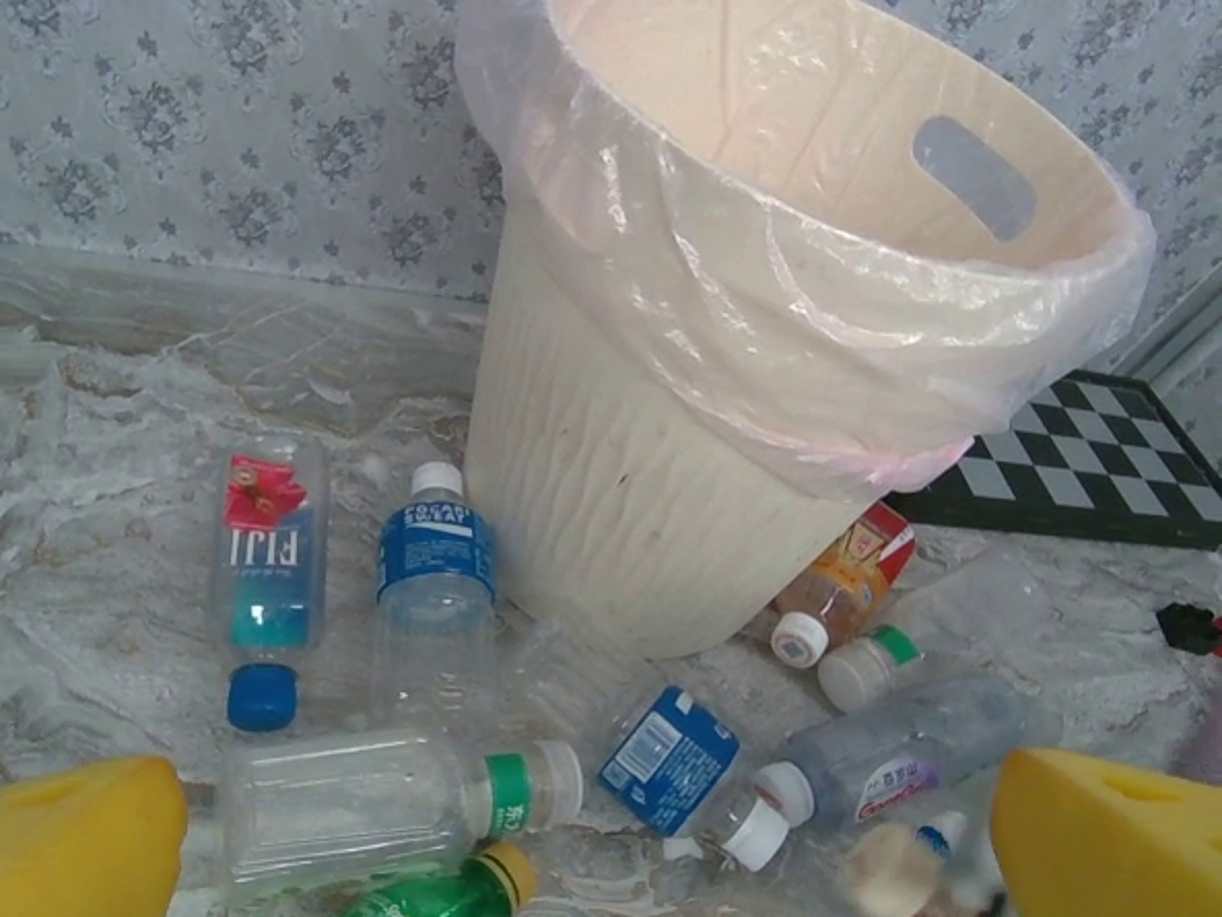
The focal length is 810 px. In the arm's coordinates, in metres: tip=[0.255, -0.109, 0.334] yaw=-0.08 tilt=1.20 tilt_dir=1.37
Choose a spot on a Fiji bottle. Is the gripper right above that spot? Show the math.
Fiji bottle: at (270, 524)
Spot straight below the gripper: below the picture
Gap right in the picture ≈ -0.089 m
Gap up in the picture ≈ 0.232 m
Picture right, in the arm's axes = (cos(yaw), sin(yaw)) = (cos(-0.08), sin(-0.08)) = (0.997, -0.080)
Picture up, in the arm's axes = (-sin(yaw), cos(yaw)) = (0.080, 0.997)
Move = gap right · picture right + gap up · picture up = -0.089 · (0.997, -0.080) + 0.232 · (0.080, 0.997) = (-0.070, 0.238) m
New position = tip + move = (0.255, -0.109) + (-0.070, 0.238) = (0.185, 0.129) m
Length of the move = √((-0.070)² + 0.238²) = 0.248 m
Lined up (within 0.02 m)? 0.248 ≥ 0.02, so no
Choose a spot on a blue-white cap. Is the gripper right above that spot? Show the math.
Blue-white cap: at (262, 689)
Spot straight below the gripper: below the picture
Gap right in the picture ≈ -0.071 m
Gap up in the picture ≈ 0.147 m
Picture right, in the arm's axes = (cos(yaw), sin(yaw)) = (cos(-0.08), sin(-0.08)) = (0.997, -0.080)
Picture up, in the arm's axes = (-sin(yaw), cos(yaw)) = (0.080, 0.997)
Move = gap right · picture right + gap up · picture up = -0.071 · (0.997, -0.080) + 0.147 · (0.080, 0.997) = (-0.059, 0.152) m
New position = tip + move = (0.255, -0.109) + (-0.059, 0.152) = (0.196, 0.043) m
Length of the move = √((-0.059)² + 0.152²) = 0.163 m
Lined up (within 0.02 m)? 0.163 ≥ 0.02, so no
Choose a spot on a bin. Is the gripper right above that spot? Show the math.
Bin: at (802, 252)
Spot straight below the gripper: below the picture
Gap right in the picture ≈ 0.077 m
Gap up in the picture ≈ 0.186 m
Picture right, in the arm's axes = (cos(yaw), sin(yaw)) = (cos(-0.08), sin(-0.08)) = (0.997, -0.080)
Picture up, in the arm's axes = (-sin(yaw), cos(yaw)) = (0.080, 0.997)
Move = gap right · picture right + gap up · picture up = 0.077 · (0.997, -0.080) + 0.186 · (0.080, 0.997) = (0.092, 0.179) m
New position = tip + move = (0.255, -0.109) + (0.092, 0.179) = (0.347, 0.070) m
Length of the move = √(0.092² + 0.179²) = 0.201 m
Lined up (within 0.02 m)? 0.201 ≥ 0.02, so no
